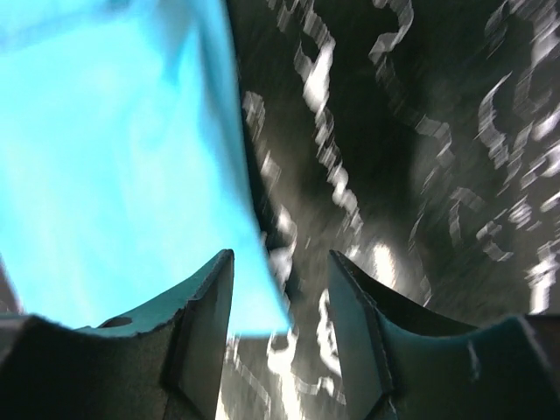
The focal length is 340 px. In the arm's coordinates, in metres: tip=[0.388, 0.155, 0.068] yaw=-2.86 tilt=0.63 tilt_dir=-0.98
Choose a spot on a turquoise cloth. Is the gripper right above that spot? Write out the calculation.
Turquoise cloth: pixel (125, 192)
Going straight down, the gripper lands at: (301, 221)
Gap right in the picture ~ -0.098 m
Gap up in the picture ~ 0.019 m
Picture right, in the arm's axes = (cos(yaw), sin(yaw)) = (cos(-2.86), sin(-2.86)) = (-0.961, -0.278)
Picture up, in the arm's axes = (-sin(yaw), cos(yaw)) = (0.278, -0.961)
Move = gap right * picture right + gap up * picture up = -0.098 * (-0.961, -0.278) + 0.019 * (0.278, -0.961) = (0.099, 0.009) m
Target = tip + move = (0.388, 0.155) + (0.099, 0.009) = (0.487, 0.164) m
Length of the move = sqrt(0.099**2 + 0.009**2) = 0.099 m
Lined up (within 0.02 m)? 0.099 >= 0.02, so no
